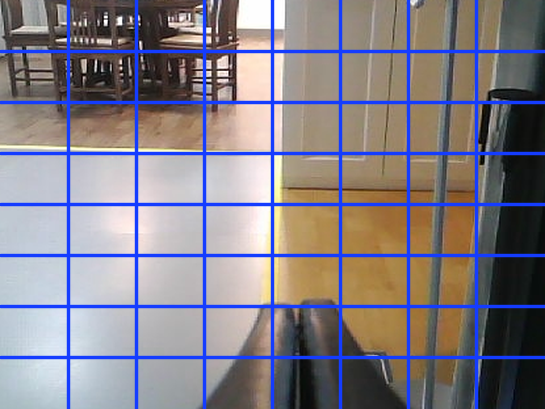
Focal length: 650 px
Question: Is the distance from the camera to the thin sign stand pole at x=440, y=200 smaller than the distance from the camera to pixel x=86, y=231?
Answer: yes

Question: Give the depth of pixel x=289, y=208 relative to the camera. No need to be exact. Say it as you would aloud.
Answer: two hundred forty-eight centimetres

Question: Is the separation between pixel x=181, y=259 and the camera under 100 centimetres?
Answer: no

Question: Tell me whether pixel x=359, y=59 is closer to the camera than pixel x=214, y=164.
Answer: yes

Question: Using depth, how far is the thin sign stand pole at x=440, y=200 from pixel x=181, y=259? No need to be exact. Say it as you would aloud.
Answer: one hundred eighteen centimetres

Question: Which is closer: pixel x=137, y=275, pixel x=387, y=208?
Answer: pixel x=137, y=275

